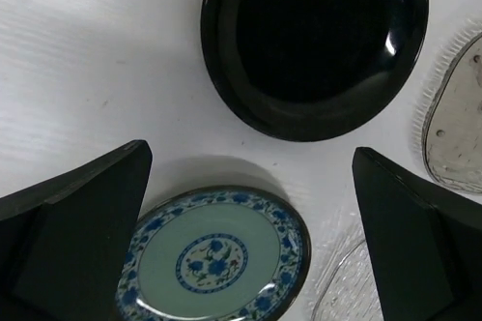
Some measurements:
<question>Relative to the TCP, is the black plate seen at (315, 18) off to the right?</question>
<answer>Yes.</answer>
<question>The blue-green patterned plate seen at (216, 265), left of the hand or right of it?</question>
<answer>Left.</answer>
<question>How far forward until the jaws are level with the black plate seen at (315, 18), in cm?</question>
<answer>11.0 centimeters.</answer>
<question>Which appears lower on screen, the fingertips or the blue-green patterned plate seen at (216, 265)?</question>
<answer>The blue-green patterned plate seen at (216, 265).</answer>
